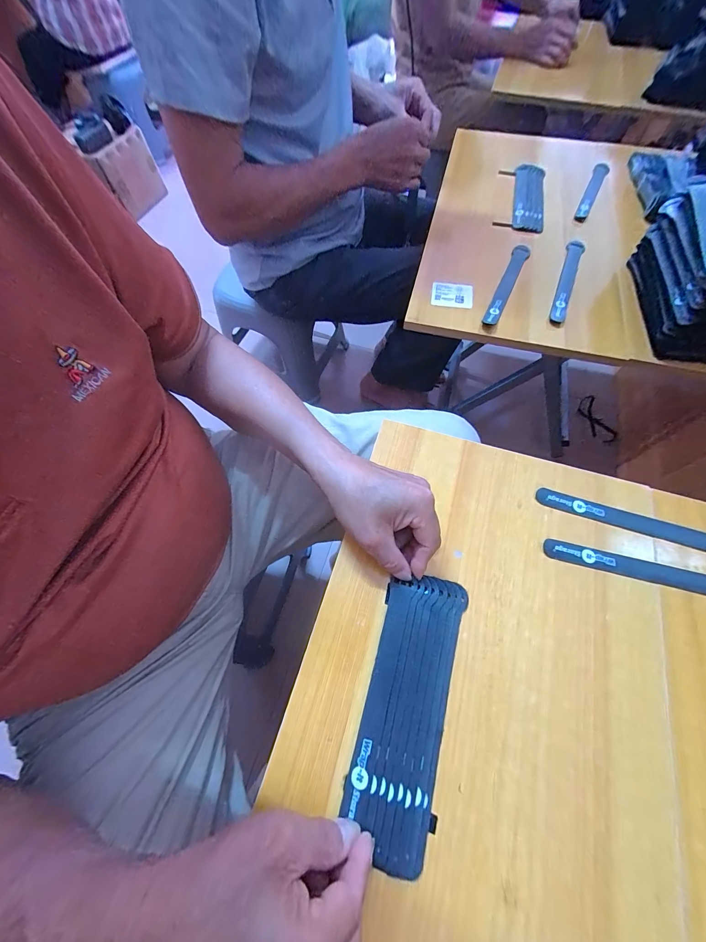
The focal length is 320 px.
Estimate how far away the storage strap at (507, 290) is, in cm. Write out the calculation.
Endpoints: (524, 245), (485, 326)
Physical size ≈ 13.8 cm
Apparent size = √((524 - 485)² + (326 - 245)²) = 90 px
Depth = focal length · physical size / apparent size = 320 · 13.8 / 90 = 49.1 cm
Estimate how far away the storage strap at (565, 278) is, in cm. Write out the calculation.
Endpoints: (577, 240), (553, 325)
Physical size ≈ 13.6 cm
Apparent size = √((577 - 553)² + (325 - 240)²) = 88 px
Depth = focal length · physical size / apparent size = 320 · 13.6 / 88 = 49.5 cm
